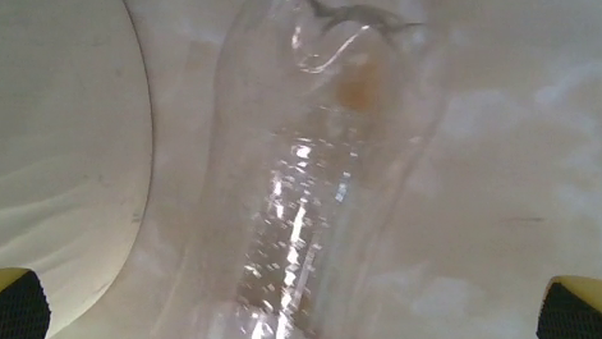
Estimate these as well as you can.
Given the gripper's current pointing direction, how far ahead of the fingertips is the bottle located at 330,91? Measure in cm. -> 9.0
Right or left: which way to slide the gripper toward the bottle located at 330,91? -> right
